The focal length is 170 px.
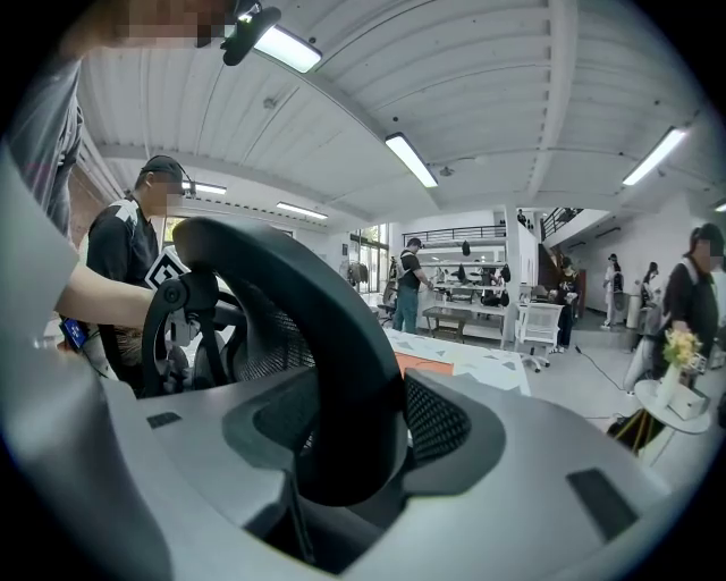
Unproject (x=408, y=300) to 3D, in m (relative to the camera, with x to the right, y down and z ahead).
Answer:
(0.724, 0.209, 2.712)

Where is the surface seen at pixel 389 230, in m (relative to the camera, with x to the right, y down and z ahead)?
(0.862, -1.922, 5.617)

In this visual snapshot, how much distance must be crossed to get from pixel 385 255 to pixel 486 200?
11.770ft

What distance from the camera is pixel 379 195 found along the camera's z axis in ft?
11.336

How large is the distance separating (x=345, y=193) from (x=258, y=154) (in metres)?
1.886

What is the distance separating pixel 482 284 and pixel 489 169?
1986 millimetres

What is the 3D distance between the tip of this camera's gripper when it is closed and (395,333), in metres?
0.990

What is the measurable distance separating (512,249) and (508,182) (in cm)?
122.6

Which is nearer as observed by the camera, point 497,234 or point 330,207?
point 330,207

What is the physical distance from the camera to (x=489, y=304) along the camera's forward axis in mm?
3187

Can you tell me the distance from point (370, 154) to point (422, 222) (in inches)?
197.55

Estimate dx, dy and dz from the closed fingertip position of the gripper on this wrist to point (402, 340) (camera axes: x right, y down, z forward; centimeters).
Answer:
(21.7, 24.5, 80.4)

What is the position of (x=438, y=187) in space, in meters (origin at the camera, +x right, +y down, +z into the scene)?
(1.430, -1.923, 2.875)

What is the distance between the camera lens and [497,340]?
2681 mm

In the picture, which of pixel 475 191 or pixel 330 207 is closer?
pixel 475 191

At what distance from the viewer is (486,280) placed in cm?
284.6

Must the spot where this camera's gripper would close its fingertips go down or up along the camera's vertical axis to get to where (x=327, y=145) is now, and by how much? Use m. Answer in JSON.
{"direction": "up", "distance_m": 1.952}

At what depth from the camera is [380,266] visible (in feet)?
19.142

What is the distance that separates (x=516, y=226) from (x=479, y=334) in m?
2.165

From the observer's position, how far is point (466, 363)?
2.048ft

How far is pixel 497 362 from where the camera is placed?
59.5cm

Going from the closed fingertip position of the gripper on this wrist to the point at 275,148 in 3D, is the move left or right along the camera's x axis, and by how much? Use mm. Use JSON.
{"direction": "left", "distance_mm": 1210}

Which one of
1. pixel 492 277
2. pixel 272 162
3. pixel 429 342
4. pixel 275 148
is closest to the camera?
pixel 429 342

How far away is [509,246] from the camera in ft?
8.451

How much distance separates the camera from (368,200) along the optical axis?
12.069 ft

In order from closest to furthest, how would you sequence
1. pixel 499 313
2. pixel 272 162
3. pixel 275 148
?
1. pixel 275 148
2. pixel 272 162
3. pixel 499 313

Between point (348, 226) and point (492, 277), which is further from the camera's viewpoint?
point (348, 226)
